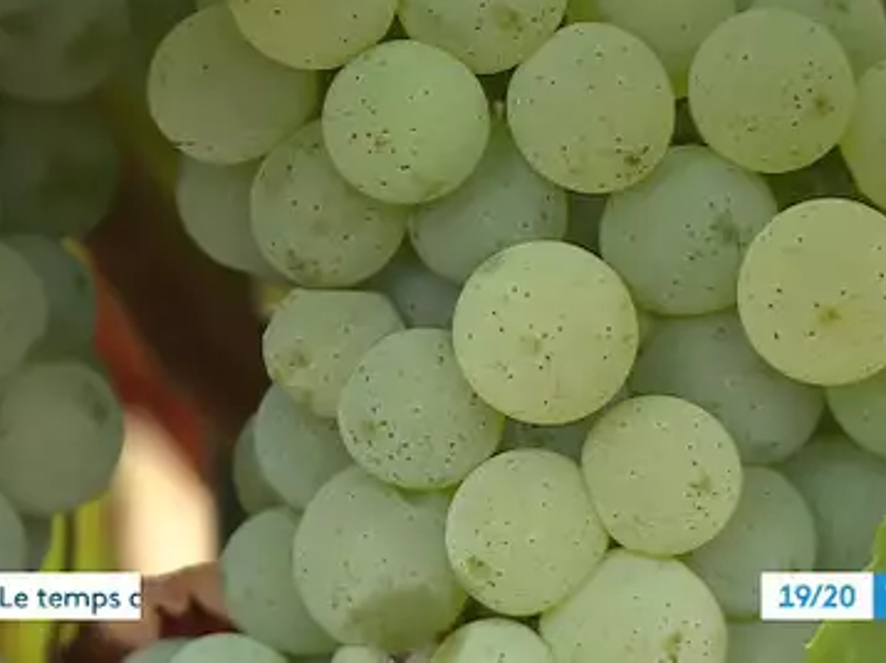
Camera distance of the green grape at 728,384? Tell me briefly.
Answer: That's 23.4 cm.
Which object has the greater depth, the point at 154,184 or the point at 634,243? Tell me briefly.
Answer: the point at 154,184
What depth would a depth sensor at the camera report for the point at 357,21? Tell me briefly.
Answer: About 23.2 cm.
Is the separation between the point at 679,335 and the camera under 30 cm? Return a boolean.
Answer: true
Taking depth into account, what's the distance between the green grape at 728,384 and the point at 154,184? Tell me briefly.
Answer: I get 8.2 cm.
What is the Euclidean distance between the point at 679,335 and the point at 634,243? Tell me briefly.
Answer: Looks like 0.9 cm.
